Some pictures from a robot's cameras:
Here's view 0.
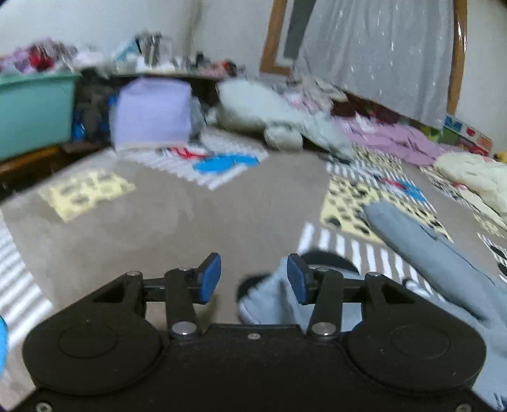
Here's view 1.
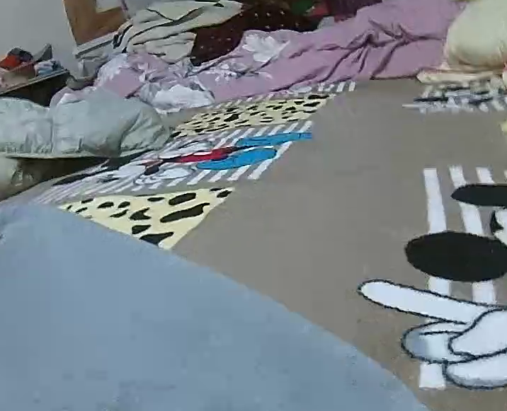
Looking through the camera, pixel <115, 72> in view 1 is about 1368 millimetres away.
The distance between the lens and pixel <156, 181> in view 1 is 593 millimetres.
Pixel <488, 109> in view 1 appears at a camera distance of 661 millimetres.
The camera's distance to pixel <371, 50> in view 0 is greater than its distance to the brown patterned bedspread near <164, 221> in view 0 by 920 millimetres.
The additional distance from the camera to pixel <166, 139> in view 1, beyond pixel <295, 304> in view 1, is 606 millimetres.
